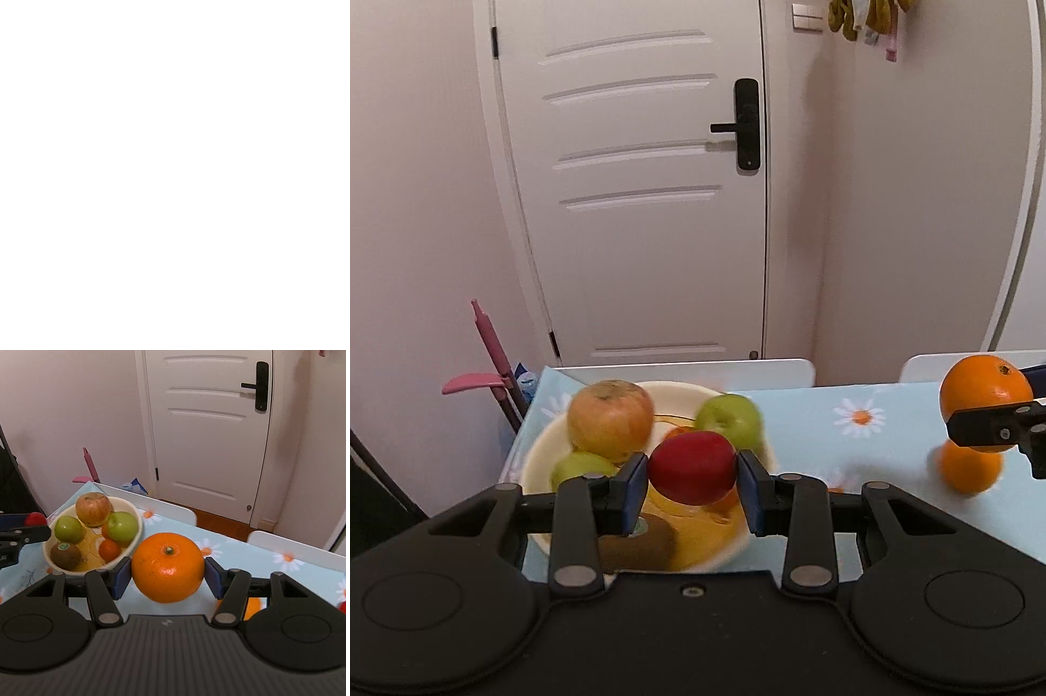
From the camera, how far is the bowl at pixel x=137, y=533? That's 33.2 cm.
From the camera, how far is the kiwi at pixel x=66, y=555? That's 29.4 cm.
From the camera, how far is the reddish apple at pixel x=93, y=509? That's 35.1 cm.
